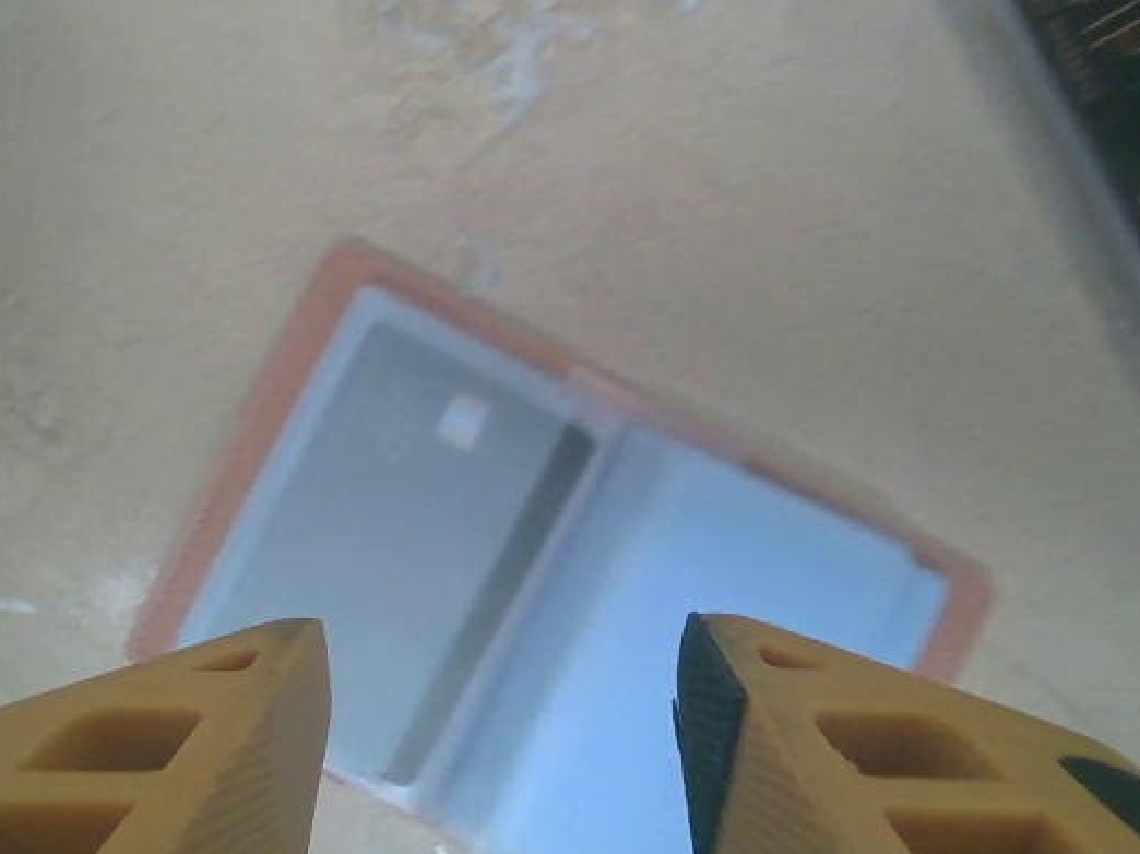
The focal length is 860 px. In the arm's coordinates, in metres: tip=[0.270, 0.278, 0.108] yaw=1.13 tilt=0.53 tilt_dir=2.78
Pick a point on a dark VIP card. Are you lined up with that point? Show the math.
Dark VIP card: at (1117, 29)
Where the gripper would land: (531, 532)
Error right in the picture ~ 0.112 m
Error up in the picture ~ 0.098 m
Picture right, in the arm's axes = (cos(yaw), sin(yaw)) = (cos(1.13), sin(1.13)) = (0.427, 0.904)
Picture up, in the arm's axes = (-sin(yaw), cos(yaw)) = (-0.904, 0.427)
Move = error right * picture right + error up * picture up = 0.112 * (0.427, 0.904) + 0.098 * (-0.904, 0.427) = (-0.041, 0.143) m
Target = tip + move = (0.270, 0.278) + (-0.041, 0.143) = (0.229, 0.421) m
Distance to move = sqrt((-0.041)**2 + 0.143**2) = 0.149 m
Lined up (within 0.02 m)? 0.149 >= 0.02, so no
